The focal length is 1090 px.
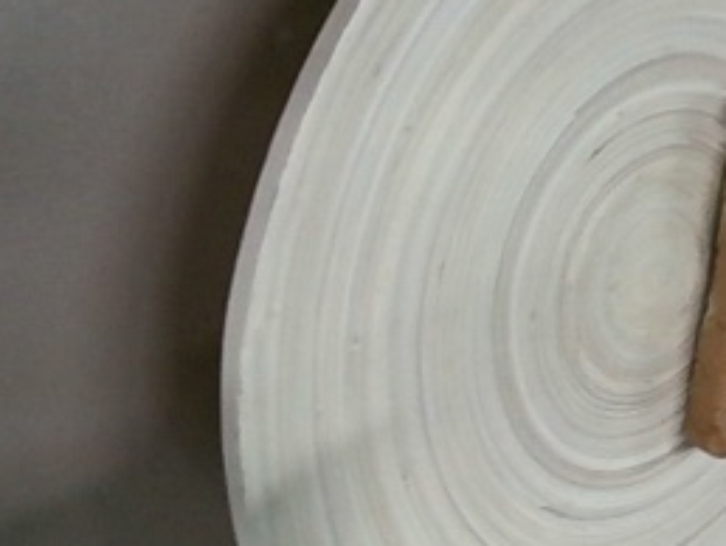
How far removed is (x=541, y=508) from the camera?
30.7 centimetres

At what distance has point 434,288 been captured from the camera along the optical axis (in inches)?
10.23

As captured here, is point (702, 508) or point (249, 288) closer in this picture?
point (249, 288)

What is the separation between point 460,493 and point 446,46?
0.117 m

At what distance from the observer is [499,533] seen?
0.295m

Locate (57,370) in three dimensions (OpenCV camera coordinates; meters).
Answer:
(-0.062, 0.020, 0.238)

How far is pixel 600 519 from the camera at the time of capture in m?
0.323

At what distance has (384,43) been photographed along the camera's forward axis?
21.1 cm

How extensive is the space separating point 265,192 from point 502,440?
11.9 centimetres

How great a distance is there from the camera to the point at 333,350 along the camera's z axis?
0.234m

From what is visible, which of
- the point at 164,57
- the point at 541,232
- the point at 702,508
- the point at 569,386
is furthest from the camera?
the point at 702,508

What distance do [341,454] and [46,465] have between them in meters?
0.061

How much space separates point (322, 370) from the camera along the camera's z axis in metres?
0.233

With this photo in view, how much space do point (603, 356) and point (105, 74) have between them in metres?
0.162

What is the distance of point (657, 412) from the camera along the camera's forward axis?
13.02 inches

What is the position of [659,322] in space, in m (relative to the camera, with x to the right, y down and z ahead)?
(0.090, 0.015, 0.322)

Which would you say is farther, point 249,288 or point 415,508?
point 415,508

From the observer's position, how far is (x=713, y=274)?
1.082 ft

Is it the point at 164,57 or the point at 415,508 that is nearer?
the point at 164,57

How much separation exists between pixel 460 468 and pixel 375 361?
0.049 m

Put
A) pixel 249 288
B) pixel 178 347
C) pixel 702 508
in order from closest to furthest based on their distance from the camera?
pixel 249 288 → pixel 178 347 → pixel 702 508

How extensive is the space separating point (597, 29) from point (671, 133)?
0.159ft

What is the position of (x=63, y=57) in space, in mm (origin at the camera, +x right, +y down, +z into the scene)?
(-57, -42, 220)
